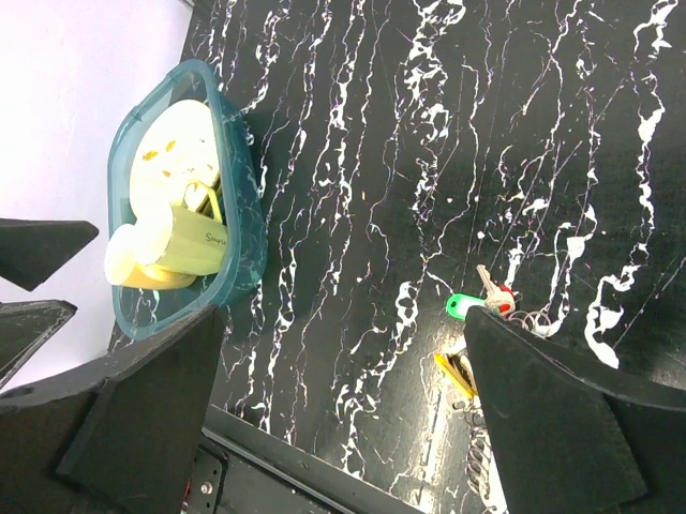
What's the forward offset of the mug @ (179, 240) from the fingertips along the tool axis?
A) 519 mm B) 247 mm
B) 247 mm
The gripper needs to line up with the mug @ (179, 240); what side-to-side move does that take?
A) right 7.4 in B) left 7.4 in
B) left 7.4 in
